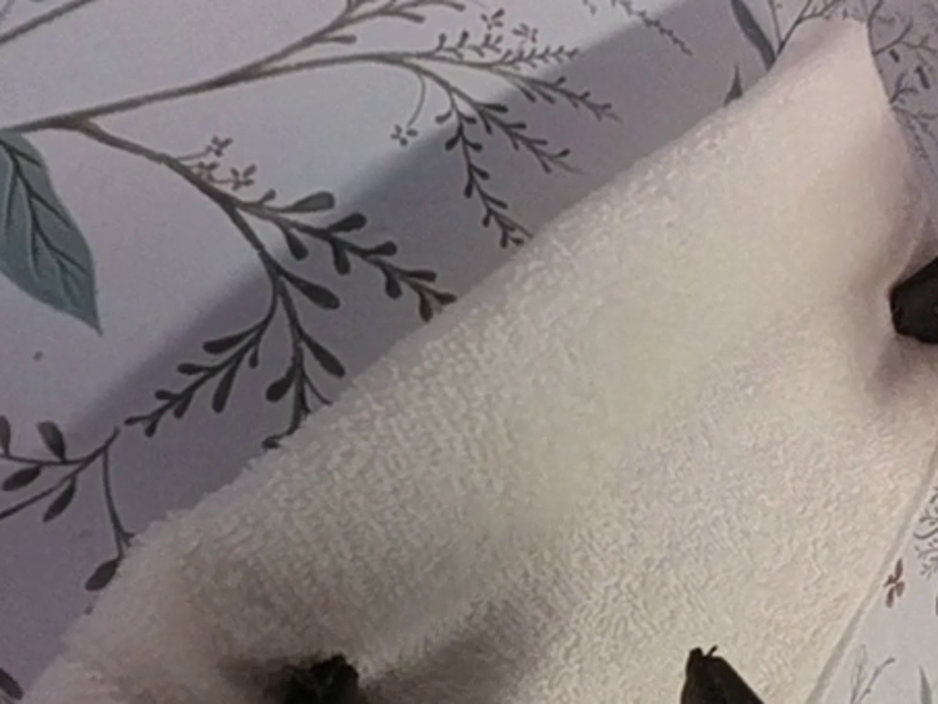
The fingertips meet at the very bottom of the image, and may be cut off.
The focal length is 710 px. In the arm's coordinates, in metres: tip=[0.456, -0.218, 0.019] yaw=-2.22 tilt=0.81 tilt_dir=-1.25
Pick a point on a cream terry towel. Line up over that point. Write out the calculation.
Cream terry towel: at (657, 448)
Where the gripper would land: (487, 673)
Gap right in the picture ≈ 0.036 m
Gap up in the picture ≈ 0.037 m
Picture right, in the arm's axes = (cos(yaw), sin(yaw)) = (cos(-2.22), sin(-2.22)) = (-0.605, -0.797)
Picture up, in the arm's axes = (-sin(yaw), cos(yaw)) = (0.797, -0.605)
Move = gap right × picture right + gap up × picture up = 0.036 × (-0.605, -0.797) + 0.037 × (0.797, -0.605) = (0.008, -0.051) m
Target = tip + move = (0.456, -0.218) + (0.008, -0.051) = (0.464, -0.269) m
Length of the move = √(0.008² + (-0.051)²) = 0.052 m
Lined up before the move (within 0.02 m)? 0.052 ≥ 0.02, so no
